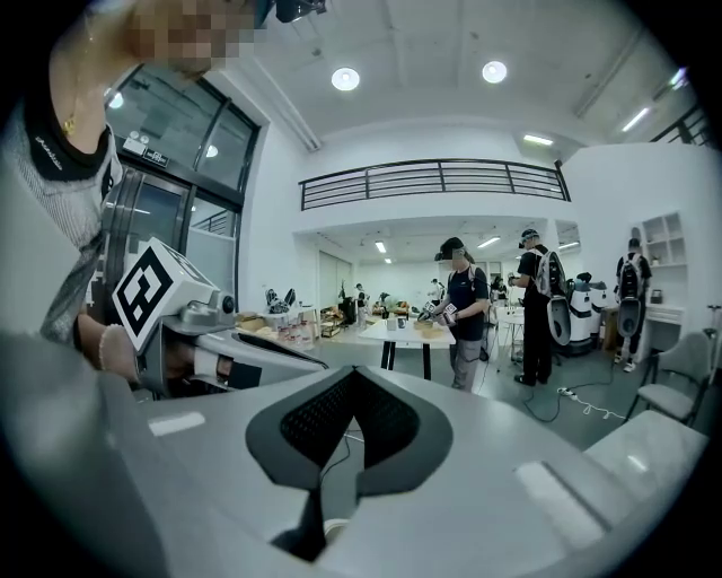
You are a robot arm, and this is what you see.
Input: How far back from the lens is the point at 501,356?
[1] 2.00 m [2] 3.05 m
Output: 1
Input: How far back from the lens is the white table seen at 412,331?
[1] 1.32 m [2] 2.22 m
Output: 1
Input: How far back from the lens is the point at 251,155?
[1] 4.53 m [2] 8.46 m [3] 1.30 m [4] 2.43 m
Output: 4
Input: How far back from the lens is the point at 474,143?
[1] 2.63 m [2] 1.58 m
Output: 1
Input: How far back from the lens is the point at 304,222?
[1] 1.82 m [2] 0.96 m [3] 0.51 m [4] 3.45 m
Output: 4
